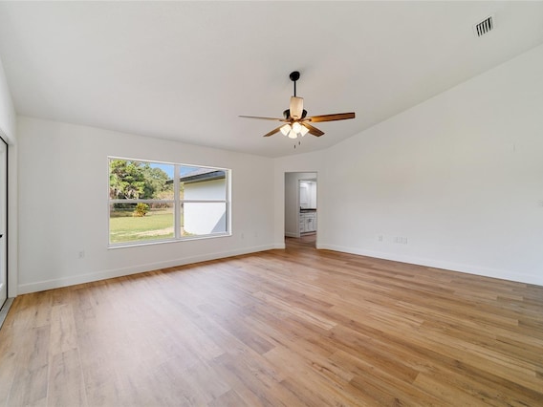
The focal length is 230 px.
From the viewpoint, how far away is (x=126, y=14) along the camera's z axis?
203cm

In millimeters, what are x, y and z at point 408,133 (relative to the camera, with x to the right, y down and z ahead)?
(2901, -1490, 4975)

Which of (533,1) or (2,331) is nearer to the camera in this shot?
(2,331)

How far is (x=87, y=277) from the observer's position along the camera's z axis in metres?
3.71

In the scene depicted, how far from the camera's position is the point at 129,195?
4.24 metres

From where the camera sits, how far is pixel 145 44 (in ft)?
7.69

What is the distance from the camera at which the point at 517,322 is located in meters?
2.56

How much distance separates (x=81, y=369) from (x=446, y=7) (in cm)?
491

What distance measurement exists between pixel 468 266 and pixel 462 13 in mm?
3885

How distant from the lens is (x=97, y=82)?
9.11ft

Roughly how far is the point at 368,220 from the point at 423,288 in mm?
2221

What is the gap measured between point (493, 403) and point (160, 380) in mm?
2247

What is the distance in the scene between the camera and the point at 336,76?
132 inches

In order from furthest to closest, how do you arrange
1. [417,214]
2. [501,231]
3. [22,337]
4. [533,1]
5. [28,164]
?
[417,214] > [501,231] > [28,164] > [533,1] > [22,337]

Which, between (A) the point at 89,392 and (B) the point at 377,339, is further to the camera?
(B) the point at 377,339

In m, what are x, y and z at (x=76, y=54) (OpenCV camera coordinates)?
(-2.03, -1.54, 2.36)

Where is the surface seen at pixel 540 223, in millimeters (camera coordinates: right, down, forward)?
(4152, 303, 3671)

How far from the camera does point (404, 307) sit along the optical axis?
114 inches

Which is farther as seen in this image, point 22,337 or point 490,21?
point 490,21

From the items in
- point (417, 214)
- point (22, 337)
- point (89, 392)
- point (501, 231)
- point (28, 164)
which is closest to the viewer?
point (89, 392)

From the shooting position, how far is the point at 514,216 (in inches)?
152

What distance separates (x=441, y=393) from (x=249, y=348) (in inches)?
56.4

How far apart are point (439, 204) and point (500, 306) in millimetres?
2089
